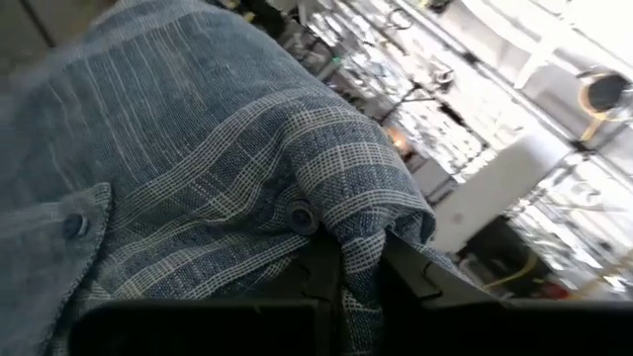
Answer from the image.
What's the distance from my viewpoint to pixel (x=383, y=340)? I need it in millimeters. It's about 78mm away.
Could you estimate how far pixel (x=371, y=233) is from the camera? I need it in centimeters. I'd say 8.5cm.
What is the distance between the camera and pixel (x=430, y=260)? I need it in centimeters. Approximately 7.3cm.
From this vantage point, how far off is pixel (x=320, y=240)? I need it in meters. It's roughly 0.087m from the lens.
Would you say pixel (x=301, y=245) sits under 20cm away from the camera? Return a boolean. True
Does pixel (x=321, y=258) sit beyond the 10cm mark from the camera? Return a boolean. False
